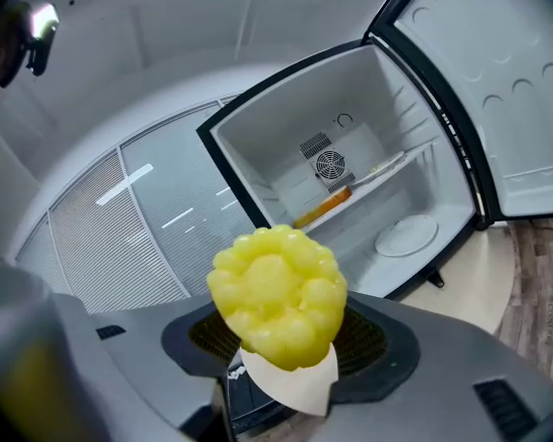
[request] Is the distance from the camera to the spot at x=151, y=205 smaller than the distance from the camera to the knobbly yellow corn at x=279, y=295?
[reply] No.
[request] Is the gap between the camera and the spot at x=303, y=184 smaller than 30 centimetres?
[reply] No.
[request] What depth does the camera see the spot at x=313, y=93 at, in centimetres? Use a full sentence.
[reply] Relative to the camera, the spot at x=313, y=93 sits at a depth of 25.7 centimetres.
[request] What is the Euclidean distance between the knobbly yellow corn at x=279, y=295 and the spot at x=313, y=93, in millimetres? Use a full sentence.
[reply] The vector from the knobbly yellow corn at x=279, y=295 to the spot at x=313, y=93 has a length of 368 millimetres.
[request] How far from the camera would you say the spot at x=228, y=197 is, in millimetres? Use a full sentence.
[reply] From the lens, the spot at x=228, y=197 is about 1211 millimetres away.
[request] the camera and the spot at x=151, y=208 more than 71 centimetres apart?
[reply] Yes.
